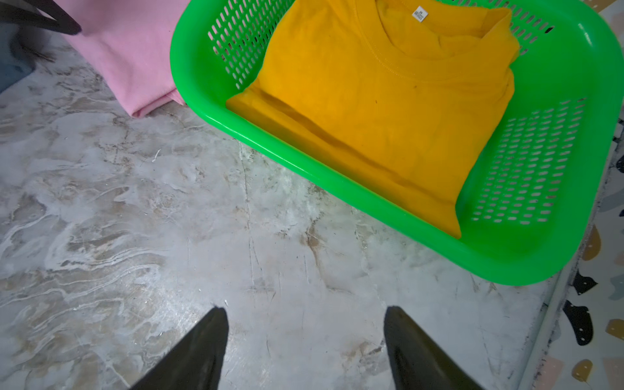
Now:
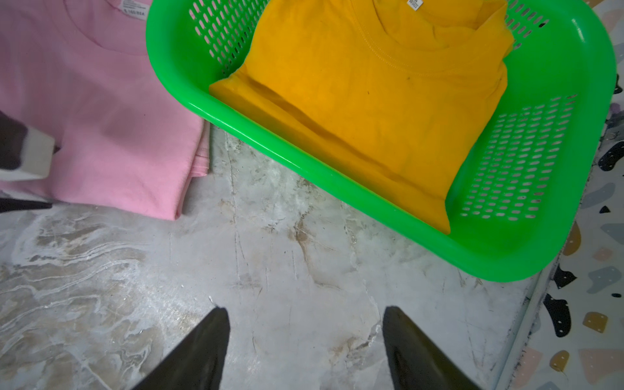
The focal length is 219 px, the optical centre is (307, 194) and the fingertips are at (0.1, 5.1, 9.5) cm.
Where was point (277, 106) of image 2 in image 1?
[289, 117]
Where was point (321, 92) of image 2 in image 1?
[330, 103]
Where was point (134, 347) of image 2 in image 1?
[154, 348]
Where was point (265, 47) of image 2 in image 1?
[277, 62]
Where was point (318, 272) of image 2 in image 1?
[329, 277]
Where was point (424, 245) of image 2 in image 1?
[434, 249]
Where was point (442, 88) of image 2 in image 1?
[448, 95]
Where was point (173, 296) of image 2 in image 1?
[191, 300]
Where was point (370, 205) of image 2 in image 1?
[379, 210]
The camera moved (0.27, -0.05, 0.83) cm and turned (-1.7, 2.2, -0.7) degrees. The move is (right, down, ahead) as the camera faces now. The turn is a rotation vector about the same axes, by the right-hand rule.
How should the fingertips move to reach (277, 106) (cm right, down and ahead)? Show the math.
In image 1: (289, 117)
Lens distortion: small
With the camera's turn undone = (289, 117) rotated by (1.7, -2.2, 0.7) degrees = (281, 109)
Disparity in x = 281 - 277 = 4 px, too small to triangulate
Estimated depth: about 20.6 cm
Right of the camera: about -2.8 cm
Down from the camera: about -7.7 cm
From the fingertips = (right, down, depth) - fingertips = (-2.8, -7.7, 20.6) - (0.1, 5.1, 9.5) = (-2.9, -12.8, 11.1) cm
Between the fingers? no
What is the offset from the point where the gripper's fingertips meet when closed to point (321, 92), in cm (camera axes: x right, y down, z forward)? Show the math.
In image 1: (330, 103)
Lens distortion: small
With the camera's turn undone = (330, 103) rotated by (1.7, -2.2, 0.7) degrees = (323, 96)
Disparity in y = 96 - 92 = 4 px, too small to triangulate
Estimated depth: about 22.8 cm
Right of the camera: about 1.5 cm
Down from the camera: about -9.8 cm
From the fingertips = (right, down, depth) - fingertips = (1.5, -9.8, 22.8) - (0.1, 5.1, 9.5) = (1.4, -14.9, 13.3) cm
Between the fingers? no
